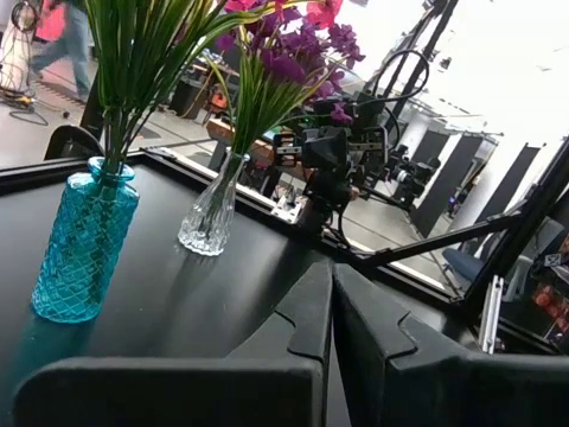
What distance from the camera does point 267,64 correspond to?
1.428 ft

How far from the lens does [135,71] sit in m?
0.27

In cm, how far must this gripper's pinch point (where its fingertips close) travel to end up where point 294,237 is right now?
63.3

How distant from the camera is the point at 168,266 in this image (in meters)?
0.47

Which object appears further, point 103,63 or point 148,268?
point 148,268

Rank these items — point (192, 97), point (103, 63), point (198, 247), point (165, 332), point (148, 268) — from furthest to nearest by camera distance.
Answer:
point (192, 97)
point (198, 247)
point (148, 268)
point (165, 332)
point (103, 63)

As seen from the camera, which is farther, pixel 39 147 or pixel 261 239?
pixel 39 147

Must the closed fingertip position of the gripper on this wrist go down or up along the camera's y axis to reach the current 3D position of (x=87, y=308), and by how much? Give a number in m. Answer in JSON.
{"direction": "down", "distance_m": 0.060}

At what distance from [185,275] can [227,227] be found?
0.341ft

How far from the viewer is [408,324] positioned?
0.07 m

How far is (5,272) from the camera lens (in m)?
0.34

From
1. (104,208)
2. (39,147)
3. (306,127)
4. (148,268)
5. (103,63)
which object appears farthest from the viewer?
(39,147)

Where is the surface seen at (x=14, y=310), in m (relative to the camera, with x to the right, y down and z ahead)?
(-0.215, 0.077, 0.310)

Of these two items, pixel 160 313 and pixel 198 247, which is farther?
pixel 198 247

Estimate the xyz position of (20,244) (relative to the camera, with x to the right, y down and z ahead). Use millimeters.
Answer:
(-261, 31, 386)

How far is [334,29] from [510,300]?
123.34 inches

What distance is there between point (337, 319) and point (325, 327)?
2.3cm

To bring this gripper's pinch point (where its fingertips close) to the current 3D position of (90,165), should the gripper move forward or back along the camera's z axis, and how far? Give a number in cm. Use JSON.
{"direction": "forward", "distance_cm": 19.2}

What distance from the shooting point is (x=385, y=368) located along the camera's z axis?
6.0 centimetres

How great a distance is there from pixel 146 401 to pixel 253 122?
0.47 m

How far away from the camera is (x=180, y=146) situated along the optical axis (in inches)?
166.72

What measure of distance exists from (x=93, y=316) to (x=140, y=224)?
0.691 feet

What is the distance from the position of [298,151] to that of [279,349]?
558mm

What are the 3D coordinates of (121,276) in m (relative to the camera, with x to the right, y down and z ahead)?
(-0.171, 0.067, 0.408)

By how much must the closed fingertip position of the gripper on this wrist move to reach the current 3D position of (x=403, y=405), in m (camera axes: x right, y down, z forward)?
(0.003, 0.008, -0.055)

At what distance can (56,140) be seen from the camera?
2.098ft

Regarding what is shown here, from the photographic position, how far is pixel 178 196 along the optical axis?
2.235ft
